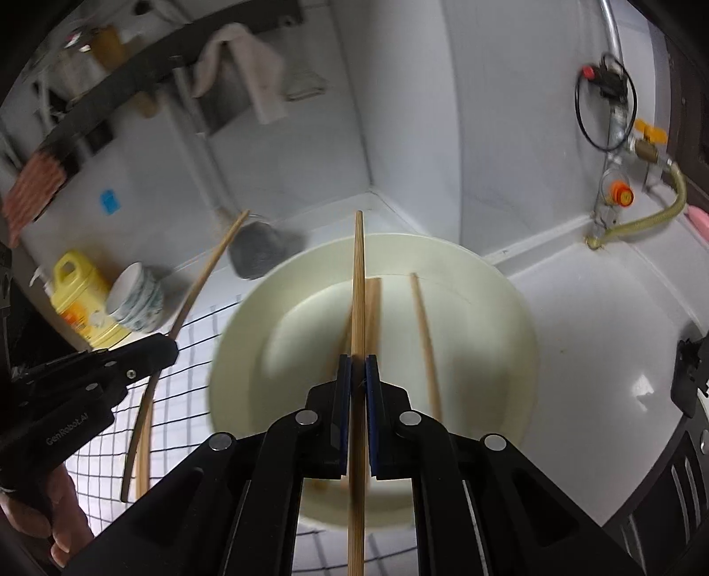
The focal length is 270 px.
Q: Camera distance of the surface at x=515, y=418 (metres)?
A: 0.170
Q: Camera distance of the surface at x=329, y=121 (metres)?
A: 0.371
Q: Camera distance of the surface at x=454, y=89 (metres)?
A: 0.158
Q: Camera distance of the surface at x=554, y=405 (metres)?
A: 0.204
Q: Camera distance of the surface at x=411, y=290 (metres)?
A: 0.306
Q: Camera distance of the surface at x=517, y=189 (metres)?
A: 0.244
